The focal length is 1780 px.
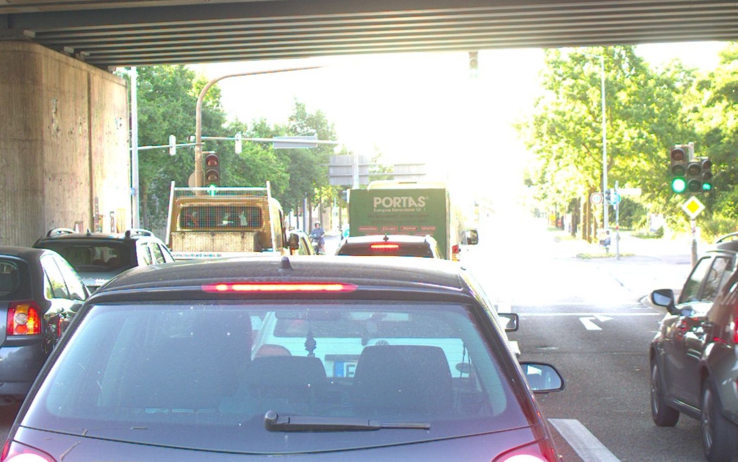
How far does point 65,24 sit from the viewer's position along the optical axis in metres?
30.8

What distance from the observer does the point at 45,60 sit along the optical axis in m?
30.3

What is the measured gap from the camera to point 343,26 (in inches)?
1248

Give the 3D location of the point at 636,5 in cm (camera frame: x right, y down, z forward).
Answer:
(445, -370, 2970)

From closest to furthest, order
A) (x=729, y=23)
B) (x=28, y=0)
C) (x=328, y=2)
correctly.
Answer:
(x=28, y=0), (x=328, y=2), (x=729, y=23)

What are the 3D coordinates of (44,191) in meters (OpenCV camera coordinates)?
(-5.53, -0.67, 30.26)

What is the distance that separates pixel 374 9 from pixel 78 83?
6.00m

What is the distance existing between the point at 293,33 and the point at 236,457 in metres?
28.9

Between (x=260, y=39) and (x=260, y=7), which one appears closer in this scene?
(x=260, y=7)

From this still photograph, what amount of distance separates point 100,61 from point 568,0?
9812 millimetres

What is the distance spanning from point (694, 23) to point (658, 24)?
63 centimetres

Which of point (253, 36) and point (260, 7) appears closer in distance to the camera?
point (260, 7)

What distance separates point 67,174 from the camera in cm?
3115

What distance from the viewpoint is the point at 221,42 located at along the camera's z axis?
112 feet

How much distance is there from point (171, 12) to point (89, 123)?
357 centimetres

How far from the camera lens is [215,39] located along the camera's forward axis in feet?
109

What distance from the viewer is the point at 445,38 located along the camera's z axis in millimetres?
34218

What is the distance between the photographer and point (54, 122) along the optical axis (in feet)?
100

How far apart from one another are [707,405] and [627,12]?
18.6 m

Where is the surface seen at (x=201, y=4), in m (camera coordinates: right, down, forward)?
(-2.63, -3.51, 27.88)

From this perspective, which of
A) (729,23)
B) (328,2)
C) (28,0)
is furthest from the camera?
(729,23)

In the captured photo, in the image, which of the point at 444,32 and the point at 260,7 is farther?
the point at 444,32

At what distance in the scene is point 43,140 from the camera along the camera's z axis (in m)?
30.4
